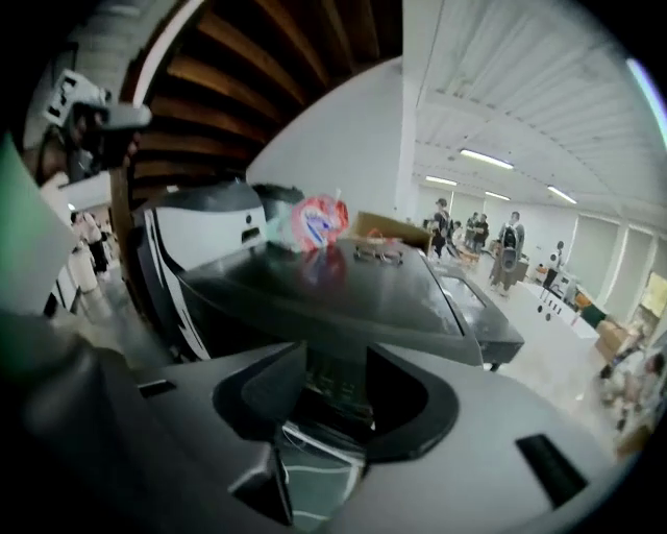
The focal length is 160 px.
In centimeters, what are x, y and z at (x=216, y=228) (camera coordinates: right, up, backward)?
(-45.2, 14.0, -50.6)

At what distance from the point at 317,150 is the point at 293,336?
5.747 feet

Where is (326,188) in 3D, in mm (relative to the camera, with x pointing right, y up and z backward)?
(-92, 813, -1548)

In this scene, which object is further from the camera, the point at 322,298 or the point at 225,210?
the point at 225,210

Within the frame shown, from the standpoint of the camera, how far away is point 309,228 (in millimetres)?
486

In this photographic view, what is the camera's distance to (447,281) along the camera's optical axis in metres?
1.109

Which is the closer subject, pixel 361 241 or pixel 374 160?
pixel 361 241

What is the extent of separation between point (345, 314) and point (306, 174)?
169.0 cm

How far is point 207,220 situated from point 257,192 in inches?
28.05

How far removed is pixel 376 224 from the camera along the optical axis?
1.092 metres

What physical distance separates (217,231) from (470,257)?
5.676 m

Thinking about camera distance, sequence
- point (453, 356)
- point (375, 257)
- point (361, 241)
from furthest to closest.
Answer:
1. point (361, 241)
2. point (375, 257)
3. point (453, 356)

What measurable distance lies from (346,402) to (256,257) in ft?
1.355

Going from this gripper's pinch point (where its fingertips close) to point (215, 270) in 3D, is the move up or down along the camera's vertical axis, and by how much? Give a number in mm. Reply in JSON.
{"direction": "up", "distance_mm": 41}

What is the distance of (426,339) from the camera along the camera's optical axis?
18.5 cm

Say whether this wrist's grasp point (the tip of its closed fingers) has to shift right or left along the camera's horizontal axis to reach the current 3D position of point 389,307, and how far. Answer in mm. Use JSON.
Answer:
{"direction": "right", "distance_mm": 98}

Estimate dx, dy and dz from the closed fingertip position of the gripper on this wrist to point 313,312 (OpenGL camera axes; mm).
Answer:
(-27, -18, -128)

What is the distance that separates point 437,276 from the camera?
1.214 ft

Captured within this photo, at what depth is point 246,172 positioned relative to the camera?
162.9cm

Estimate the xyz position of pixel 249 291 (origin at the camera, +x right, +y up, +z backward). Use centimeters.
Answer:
(-16.0, -4.8, -27.1)

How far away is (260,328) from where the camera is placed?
0.195m

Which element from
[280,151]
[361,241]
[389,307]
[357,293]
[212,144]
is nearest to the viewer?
[389,307]

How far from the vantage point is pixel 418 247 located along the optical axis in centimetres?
110.3

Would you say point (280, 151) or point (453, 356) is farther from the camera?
point (280, 151)

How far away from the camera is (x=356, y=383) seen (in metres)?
0.165

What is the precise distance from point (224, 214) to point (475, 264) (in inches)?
229.46

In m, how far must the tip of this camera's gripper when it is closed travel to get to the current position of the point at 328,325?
0.107
